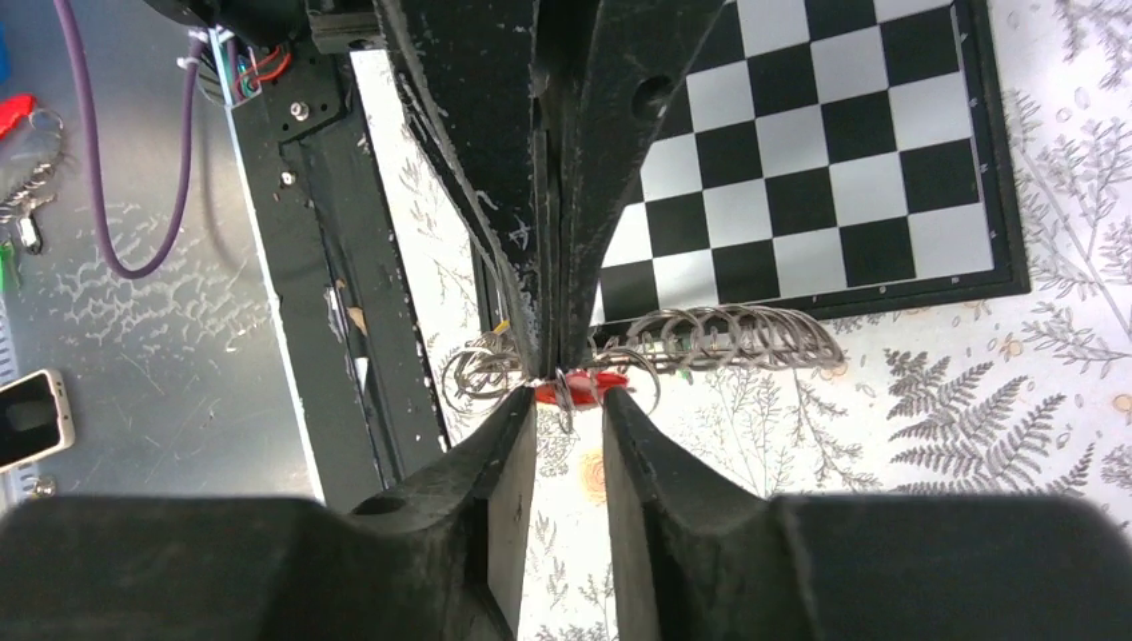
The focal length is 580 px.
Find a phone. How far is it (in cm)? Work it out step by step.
Pixel: (36, 428)
Edge pixels: (36, 371), (36, 460)
Size in the image = 460 - 371 = 89 px
True size ≈ 8.6 cm
Depth = focal length · true size / size in the image = 580 · 8.6 / 89 = 56.0 cm
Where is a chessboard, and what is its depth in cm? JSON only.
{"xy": [822, 203], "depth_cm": 32.7}
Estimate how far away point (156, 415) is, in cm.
51.9
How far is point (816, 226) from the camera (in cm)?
32.8
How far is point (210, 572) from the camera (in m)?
0.031
